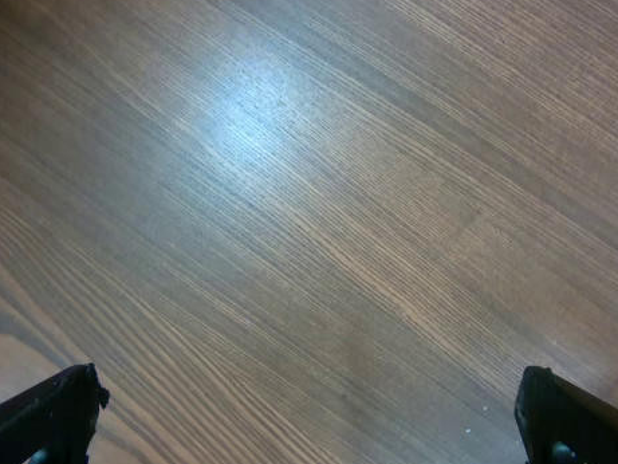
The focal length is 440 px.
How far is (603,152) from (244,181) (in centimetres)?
27.2

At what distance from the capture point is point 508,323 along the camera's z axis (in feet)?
1.083

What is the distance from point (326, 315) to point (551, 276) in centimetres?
17.3

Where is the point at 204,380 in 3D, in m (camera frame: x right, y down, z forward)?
(-0.085, 0.121, 0.354)

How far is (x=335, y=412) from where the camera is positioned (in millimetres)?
345

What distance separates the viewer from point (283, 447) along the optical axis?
1.148 ft

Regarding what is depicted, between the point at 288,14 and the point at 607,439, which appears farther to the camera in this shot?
the point at 288,14

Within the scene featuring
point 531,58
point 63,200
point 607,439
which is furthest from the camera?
point 63,200

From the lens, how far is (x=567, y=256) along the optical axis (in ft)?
1.064

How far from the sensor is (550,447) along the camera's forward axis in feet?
0.273

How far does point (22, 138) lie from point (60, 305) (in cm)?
14.3

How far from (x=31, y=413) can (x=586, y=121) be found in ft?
1.218

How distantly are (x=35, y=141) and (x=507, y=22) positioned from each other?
0.388 metres

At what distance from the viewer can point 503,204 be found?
328 mm

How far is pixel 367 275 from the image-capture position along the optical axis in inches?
13.35

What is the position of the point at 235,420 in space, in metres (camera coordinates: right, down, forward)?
(-0.060, 0.153, 0.353)

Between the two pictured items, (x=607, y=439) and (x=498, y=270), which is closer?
(x=607, y=439)

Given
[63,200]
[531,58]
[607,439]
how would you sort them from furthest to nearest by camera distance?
[63,200] → [531,58] → [607,439]

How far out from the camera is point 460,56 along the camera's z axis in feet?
1.073

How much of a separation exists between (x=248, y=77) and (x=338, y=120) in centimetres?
7.9

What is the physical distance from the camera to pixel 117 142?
355 mm

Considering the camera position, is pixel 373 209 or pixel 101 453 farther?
pixel 101 453

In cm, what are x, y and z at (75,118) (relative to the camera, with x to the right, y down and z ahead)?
(-19.2, -9.4, 35.8)
